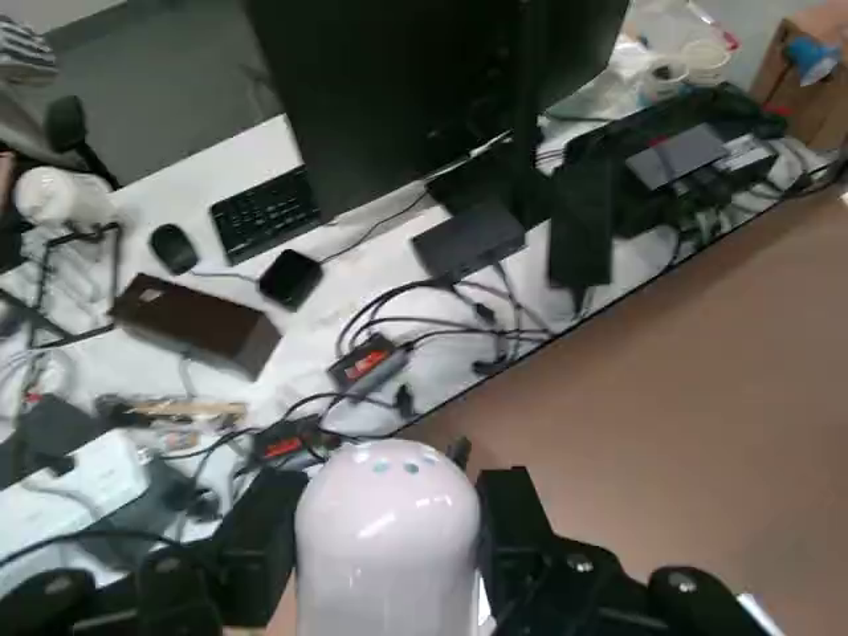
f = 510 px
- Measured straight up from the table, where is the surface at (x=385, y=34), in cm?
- It's 30.9 cm up.
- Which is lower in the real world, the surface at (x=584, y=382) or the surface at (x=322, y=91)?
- The surface at (x=584, y=382) is lower.
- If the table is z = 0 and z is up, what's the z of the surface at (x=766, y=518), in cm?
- It's 0.0 cm up.
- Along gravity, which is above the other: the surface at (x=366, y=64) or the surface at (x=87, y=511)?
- The surface at (x=366, y=64) is higher.
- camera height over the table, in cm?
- It's 60.7 cm up.
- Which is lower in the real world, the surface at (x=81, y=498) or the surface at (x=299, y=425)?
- It's the surface at (x=299, y=425).
